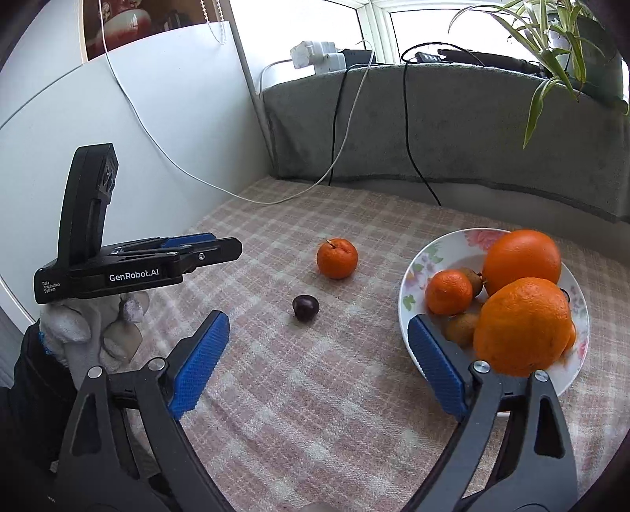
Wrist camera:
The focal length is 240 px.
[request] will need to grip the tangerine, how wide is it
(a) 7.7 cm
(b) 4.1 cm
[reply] (b)
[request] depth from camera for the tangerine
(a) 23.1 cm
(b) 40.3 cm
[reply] (a)
